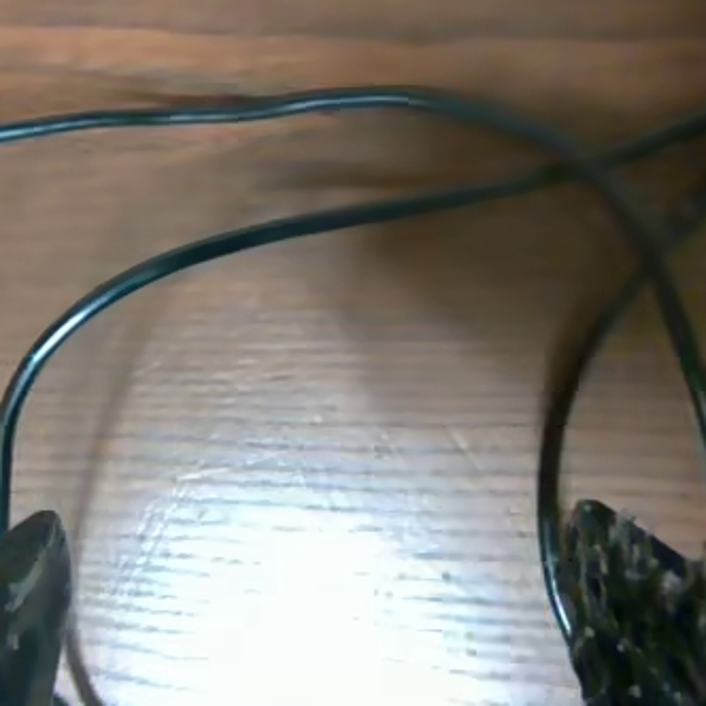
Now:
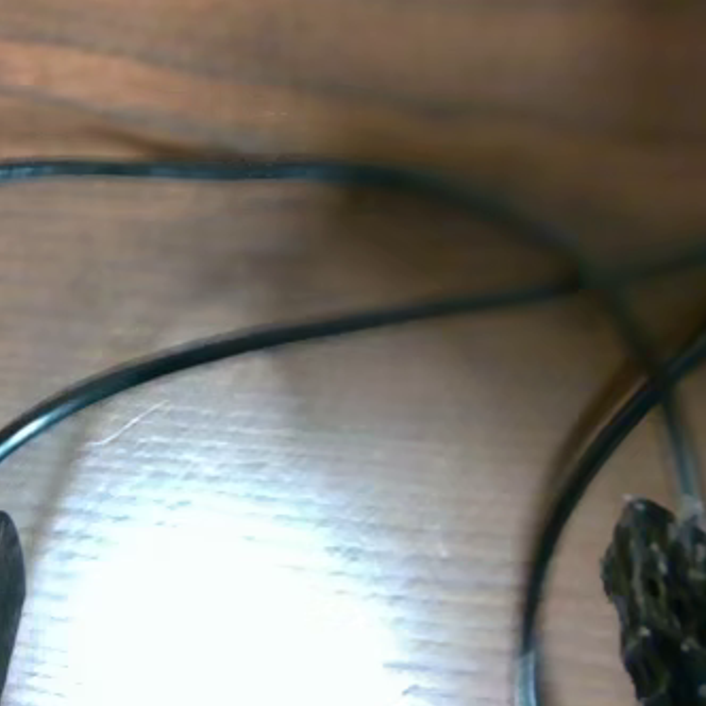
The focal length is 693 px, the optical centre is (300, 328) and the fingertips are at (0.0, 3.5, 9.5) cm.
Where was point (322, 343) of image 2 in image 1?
[330, 243]
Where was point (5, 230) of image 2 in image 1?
[51, 190]
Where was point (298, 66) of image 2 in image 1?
[295, 14]
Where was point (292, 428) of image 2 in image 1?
[313, 340]
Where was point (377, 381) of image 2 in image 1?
[386, 289]
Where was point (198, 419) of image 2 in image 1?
[229, 341]
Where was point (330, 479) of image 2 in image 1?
[350, 385]
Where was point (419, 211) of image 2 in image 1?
[413, 128]
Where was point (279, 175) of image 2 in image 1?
[284, 110]
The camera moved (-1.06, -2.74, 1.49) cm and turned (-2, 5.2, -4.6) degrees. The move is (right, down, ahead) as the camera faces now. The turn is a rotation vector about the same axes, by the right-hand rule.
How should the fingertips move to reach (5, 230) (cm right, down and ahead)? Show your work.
In image 1: (51, 190)
Lens distortion: small
Without the rotation = (51, 190) rotated by (2, -5.2, 4.6) degrees = (-11, 136)
Disparity in y = 136 - 230 = -94 px
Pixels from centre = 136 - 328 = -192 px
Depth = (focal length · move down - pixels from centre · move ahead) / disparity = (693 · (-2.74) - (-192) · 1.49) / (-94) = (-1898.82 - (-286.08)) / (-94) = -1612.74 / (-94) = 17.2 cm
Right of the camera = (x - centre x) · depth / focal length = (5 - 300) · 17.2 / 693 = -7.3 cm
Down from the camera = (y - centre y) · depth / focal length = (230 - 328) · 17.2 / 693 = -2.4 cm
Offset = (right, down, depth) - fingertips = (-7.3, -2.4, 17.2) - (0.0, 3.5, 9.5) = (-7.3, -5.9, 7.7) cm
Between the fingers? no
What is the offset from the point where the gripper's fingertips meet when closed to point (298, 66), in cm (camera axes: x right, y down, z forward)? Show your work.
In image 1: (295, 14)
Lens distortion: small
Without the rotation = (295, 14) rotated by (2, -5.2, 4.6) degrees = (258, -19)
Disparity in y = -19 - 66 = -85 px
Pixels from centre = -19 - 328 = -347 px
Depth = (focal length · move down - pixels from centre · move ahead) / disparity = (693 · (-2.74) - (-347) · 1.49) / (-85) = (-1898.82 - (-517.03)) / (-85) = -1381.79 / (-85) = 16.3 cm
Right of the camera = (x - centre x) · depth / focal length = (298 - 300) · 16.3 / 693 = 0.0 cm
Down from the camera = (y - centre y) · depth / focal length = (66 - 328) · 16.3 / 693 = -6.2 cm
Offset = (right, down, depth) - fingertips = (0.0, -6.2, 16.3) - (0.0, 3.5, 9.5) = (0.0, -9.7, 6.8) cm
Between the fingers? no
